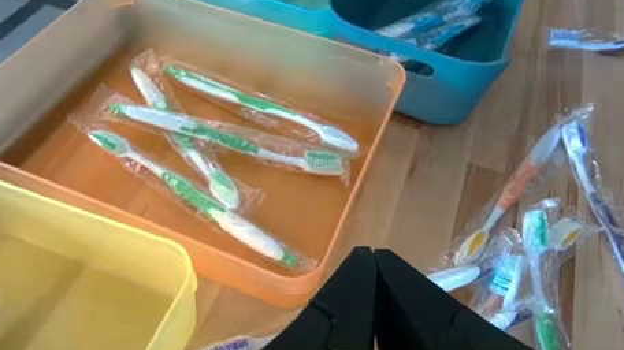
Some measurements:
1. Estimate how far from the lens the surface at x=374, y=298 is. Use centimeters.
8.0
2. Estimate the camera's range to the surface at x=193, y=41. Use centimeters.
39.1
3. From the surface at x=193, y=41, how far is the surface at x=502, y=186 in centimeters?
28.3
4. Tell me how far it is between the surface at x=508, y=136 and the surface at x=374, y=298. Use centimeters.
33.3
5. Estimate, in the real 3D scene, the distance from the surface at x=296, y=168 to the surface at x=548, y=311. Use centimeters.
19.6
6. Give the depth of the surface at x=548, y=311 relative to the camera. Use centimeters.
27.0
